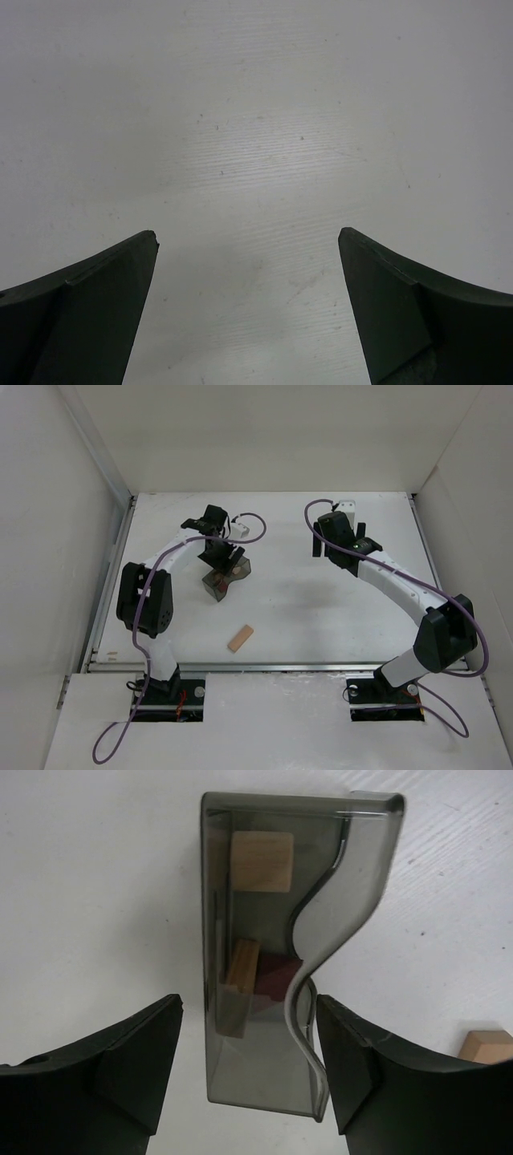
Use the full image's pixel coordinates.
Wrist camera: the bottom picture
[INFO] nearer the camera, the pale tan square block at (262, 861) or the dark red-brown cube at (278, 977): the pale tan square block
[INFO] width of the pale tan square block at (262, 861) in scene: 3.1 centimeters
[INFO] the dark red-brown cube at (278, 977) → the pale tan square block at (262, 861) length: 7.6 centimeters
